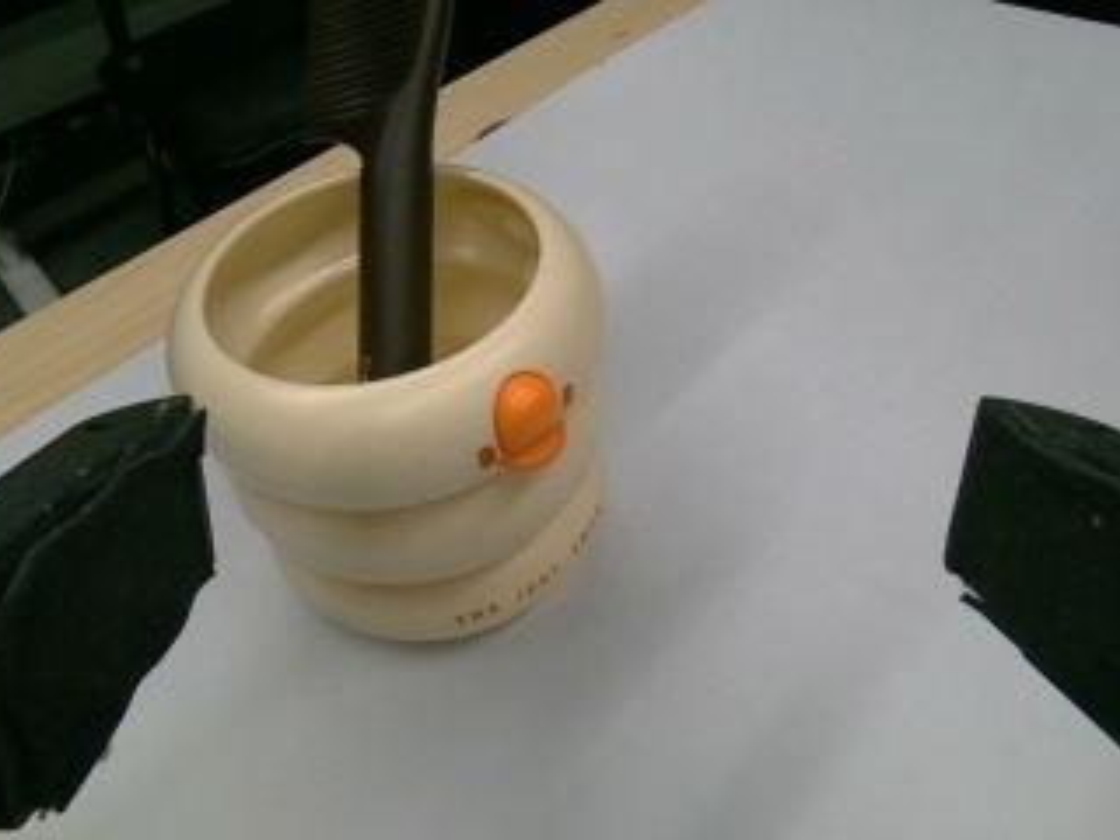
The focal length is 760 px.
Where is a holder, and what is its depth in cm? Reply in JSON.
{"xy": [400, 449], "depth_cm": 14.9}
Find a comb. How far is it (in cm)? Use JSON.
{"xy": [400, 166], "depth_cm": 17.7}
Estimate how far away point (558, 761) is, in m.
0.191
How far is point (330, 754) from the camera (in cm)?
19.7
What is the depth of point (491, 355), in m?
0.150
